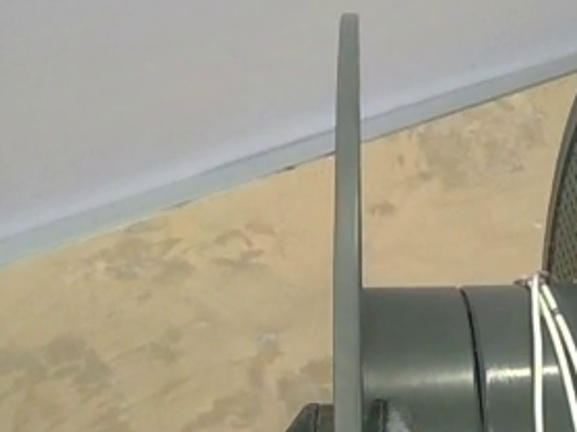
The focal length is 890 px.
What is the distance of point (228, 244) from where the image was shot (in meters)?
0.71

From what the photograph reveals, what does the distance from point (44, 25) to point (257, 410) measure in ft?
0.96

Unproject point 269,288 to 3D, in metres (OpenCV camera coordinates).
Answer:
(-0.012, 0.056, 0.689)

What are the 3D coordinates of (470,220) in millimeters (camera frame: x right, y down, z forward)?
(157, 4, 747)

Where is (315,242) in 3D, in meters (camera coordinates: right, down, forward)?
(0.024, 0.022, 0.720)

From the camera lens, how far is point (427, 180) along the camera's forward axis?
0.77m

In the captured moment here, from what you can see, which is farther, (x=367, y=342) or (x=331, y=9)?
(x=331, y=9)

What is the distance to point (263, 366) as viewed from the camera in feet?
2.11

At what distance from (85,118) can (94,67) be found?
4.7 cm

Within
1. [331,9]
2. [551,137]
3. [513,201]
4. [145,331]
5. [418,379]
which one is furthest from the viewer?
[551,137]

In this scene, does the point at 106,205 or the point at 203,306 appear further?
the point at 106,205

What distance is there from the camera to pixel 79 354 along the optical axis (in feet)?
2.11

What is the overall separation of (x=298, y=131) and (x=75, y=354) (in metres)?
0.29

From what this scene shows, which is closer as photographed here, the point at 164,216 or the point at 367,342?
the point at 367,342

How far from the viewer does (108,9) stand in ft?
2.04

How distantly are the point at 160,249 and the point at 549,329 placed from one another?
567mm

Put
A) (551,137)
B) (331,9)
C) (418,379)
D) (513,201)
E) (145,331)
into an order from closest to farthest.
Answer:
(418,379) < (145,331) < (331,9) < (513,201) < (551,137)

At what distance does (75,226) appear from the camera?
721 millimetres

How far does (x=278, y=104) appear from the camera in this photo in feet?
2.52

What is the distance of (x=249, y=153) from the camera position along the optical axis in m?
0.79

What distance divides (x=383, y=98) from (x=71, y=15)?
0.32 meters

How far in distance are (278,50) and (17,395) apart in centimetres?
32.3

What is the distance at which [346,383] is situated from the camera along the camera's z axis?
0.11m
